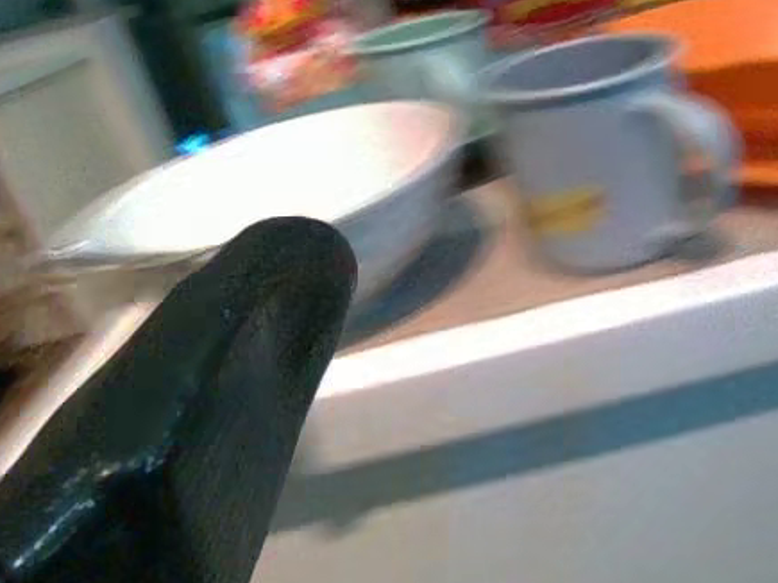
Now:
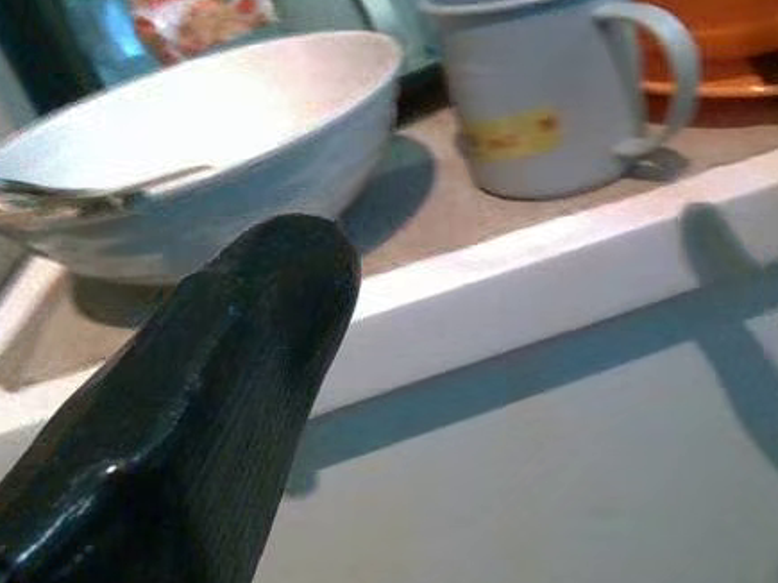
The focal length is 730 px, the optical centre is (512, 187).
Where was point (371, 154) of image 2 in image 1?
[429, 220]
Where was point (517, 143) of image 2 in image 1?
[563, 219]
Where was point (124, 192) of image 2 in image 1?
[191, 254]
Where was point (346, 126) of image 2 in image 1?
[393, 200]
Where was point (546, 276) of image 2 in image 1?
[577, 352]
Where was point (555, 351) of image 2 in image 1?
[589, 423]
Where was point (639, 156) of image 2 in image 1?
[678, 239]
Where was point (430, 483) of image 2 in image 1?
[464, 540]
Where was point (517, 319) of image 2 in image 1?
[548, 391]
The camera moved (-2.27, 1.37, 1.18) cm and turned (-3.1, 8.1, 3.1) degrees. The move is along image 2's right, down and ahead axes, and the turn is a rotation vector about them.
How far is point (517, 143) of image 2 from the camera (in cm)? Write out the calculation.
Same point in image 1: (563, 219)
Lens distortion: small
Corrected for the turn = (563, 219) rotated by (3.1, -8.1, -3.1) degrees = (460, 179)
Shift in x = 460 - 517 = -57 px
Pixels from centre = 460 - 512 = -52 px
Depth = (focal length * move right - pixels from centre * move ahead) / shift = (730 * (-2.27) - (-52) * 1.18) / (-57) = (-1657.1 - (-61.36)) / (-57) = -1595.74 / (-57) = 28.0 cm
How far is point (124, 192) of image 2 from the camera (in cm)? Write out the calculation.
Same point in image 1: (191, 254)
Lens distortion: small
Corrected for the turn = (191, 254) rotated by (3.1, -8.1, -3.1) degrees = (64, 239)
Shift in x = 64 - 124 = -60 px
Pixels from centre = 64 - 512 = -448 px
Depth = (focal length * move right - pixels from centre * move ahead) / shift = (730 * (-2.27) - (-448) * 1.18) / (-60) = (-1657.1 - (-528.64)) / (-60) = -1128.46 / (-60) = 18.8 cm
